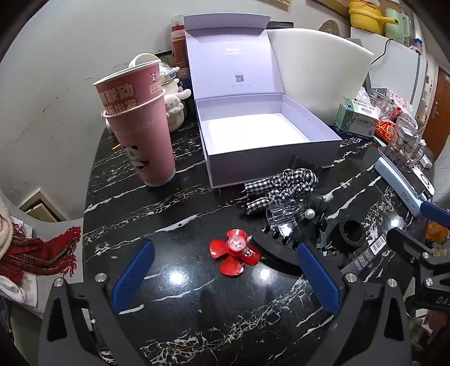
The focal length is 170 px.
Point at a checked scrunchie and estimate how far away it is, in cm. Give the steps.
Pixel: (284, 183)
Endpoints: (274, 175), (283, 200)
Size in the image = √((283 − 274)² + (200 − 175)²) = 27 px
Real size ≈ 3.2 cm
Distance = focal length × real size ÷ size in the image = 170 × 3.2 ÷ 27 = 20.1 cm
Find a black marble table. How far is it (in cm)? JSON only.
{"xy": [183, 211], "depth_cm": 22.5}
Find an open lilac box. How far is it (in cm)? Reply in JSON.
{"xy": [270, 158], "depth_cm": 22.9}
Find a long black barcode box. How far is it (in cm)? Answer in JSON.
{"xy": [366, 255], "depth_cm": 13.5}
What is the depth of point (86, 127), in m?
0.432
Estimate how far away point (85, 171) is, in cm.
51.9
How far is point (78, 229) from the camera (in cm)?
51.1
